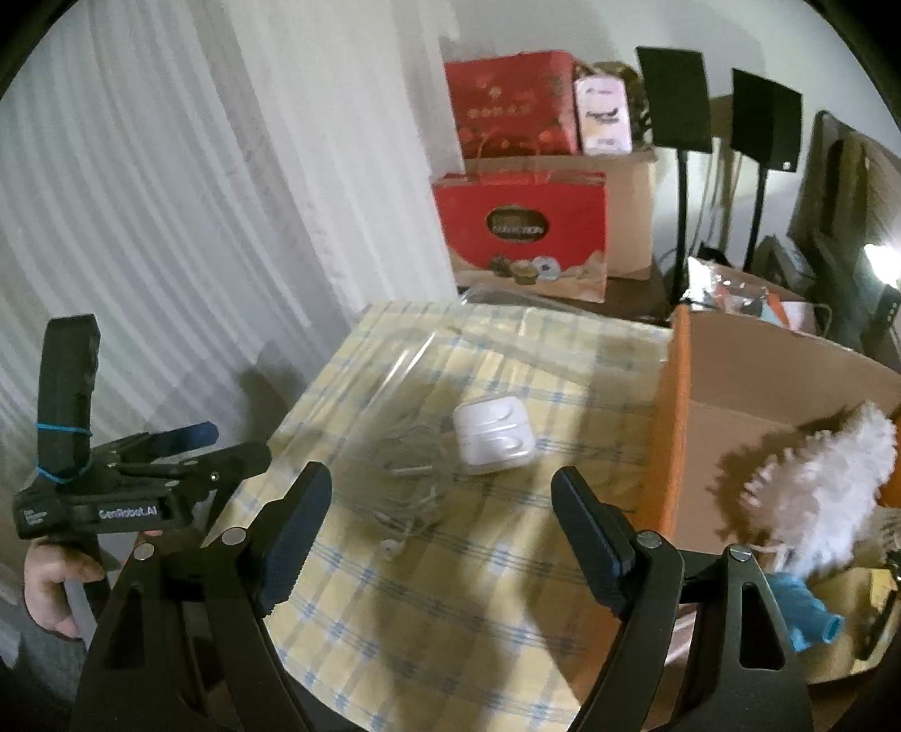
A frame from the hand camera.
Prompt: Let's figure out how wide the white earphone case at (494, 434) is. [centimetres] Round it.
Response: About 6 centimetres.

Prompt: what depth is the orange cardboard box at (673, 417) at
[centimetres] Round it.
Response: About 15 centimetres.

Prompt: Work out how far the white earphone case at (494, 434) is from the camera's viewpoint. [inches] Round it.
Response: About 10 inches.

